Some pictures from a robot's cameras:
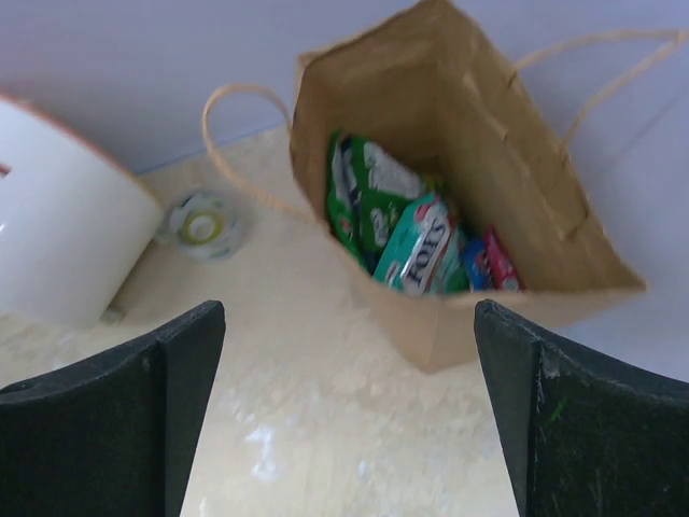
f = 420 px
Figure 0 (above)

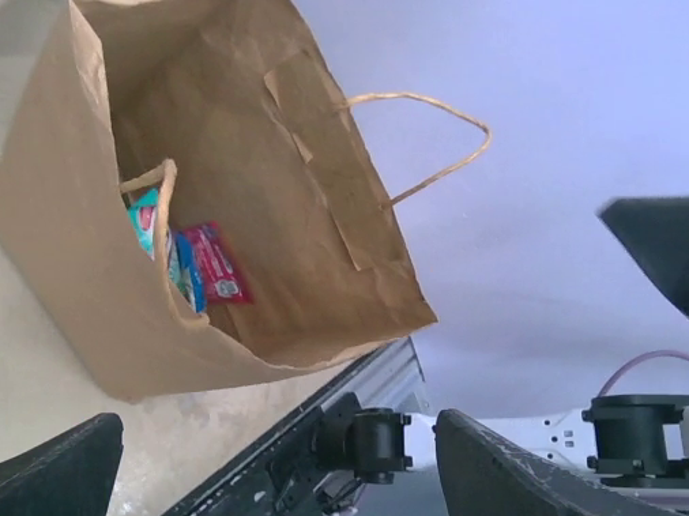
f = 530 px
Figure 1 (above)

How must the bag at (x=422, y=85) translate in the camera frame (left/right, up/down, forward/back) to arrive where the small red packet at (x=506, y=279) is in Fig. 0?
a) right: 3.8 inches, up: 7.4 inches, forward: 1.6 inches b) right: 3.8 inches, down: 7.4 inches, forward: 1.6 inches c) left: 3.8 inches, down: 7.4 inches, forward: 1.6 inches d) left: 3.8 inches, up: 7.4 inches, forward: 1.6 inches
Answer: b)
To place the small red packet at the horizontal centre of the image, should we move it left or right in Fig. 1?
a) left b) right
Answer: b)
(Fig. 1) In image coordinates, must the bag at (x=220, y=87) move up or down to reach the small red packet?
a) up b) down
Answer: b)
